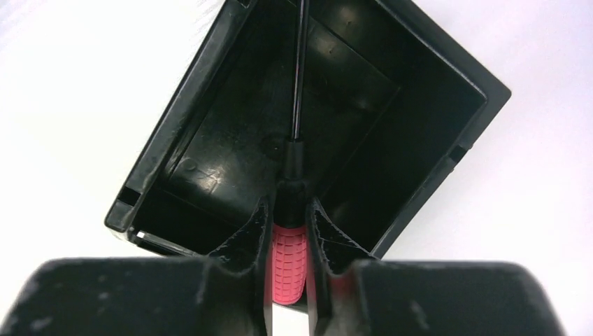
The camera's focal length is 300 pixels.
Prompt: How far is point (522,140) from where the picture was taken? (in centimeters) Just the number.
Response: 23.1

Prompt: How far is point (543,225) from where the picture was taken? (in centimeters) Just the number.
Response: 26.3

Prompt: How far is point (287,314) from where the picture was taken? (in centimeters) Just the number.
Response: 24.9

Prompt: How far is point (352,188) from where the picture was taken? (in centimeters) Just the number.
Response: 19.4

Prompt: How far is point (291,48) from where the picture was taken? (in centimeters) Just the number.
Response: 18.5

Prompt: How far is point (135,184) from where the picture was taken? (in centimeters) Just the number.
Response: 12.2

